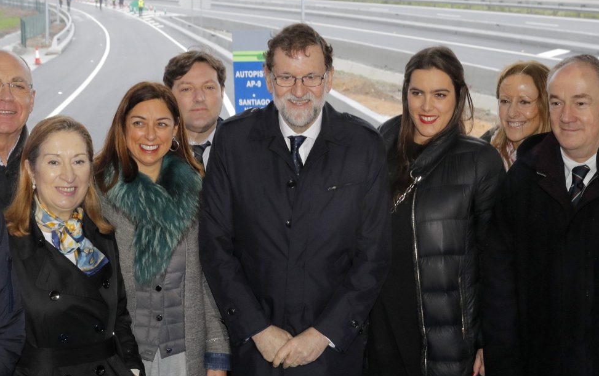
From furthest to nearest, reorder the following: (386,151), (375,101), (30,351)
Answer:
(375,101) → (386,151) → (30,351)

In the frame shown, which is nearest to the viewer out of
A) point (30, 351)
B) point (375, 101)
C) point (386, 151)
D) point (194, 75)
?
point (30, 351)

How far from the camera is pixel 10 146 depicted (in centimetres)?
322

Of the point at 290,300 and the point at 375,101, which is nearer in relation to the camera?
the point at 290,300

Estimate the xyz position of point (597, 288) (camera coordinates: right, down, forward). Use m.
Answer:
(0.95, 0.32, 2.42)

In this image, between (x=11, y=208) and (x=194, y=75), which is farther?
(x=194, y=75)

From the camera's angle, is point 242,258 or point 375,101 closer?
point 242,258

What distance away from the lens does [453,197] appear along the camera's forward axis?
2.72m

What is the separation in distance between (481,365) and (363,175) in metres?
0.83

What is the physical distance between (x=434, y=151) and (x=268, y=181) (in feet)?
2.01

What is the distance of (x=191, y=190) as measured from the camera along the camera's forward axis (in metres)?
2.85

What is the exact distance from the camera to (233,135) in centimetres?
275

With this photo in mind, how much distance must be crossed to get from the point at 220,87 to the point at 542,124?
153 centimetres

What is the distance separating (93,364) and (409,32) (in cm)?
1240

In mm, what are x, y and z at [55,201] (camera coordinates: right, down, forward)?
(-781, 43, 2454)

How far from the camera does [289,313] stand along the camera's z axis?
8.57ft

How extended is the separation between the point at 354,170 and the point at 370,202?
0.12 metres

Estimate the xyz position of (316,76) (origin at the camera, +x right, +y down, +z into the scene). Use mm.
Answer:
(61, -392, 2709)

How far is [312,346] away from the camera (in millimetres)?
2540

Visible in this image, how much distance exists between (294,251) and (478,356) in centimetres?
81

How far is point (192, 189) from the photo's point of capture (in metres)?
2.86

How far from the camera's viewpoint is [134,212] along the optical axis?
2.74 metres

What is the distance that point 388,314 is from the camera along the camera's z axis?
279 centimetres
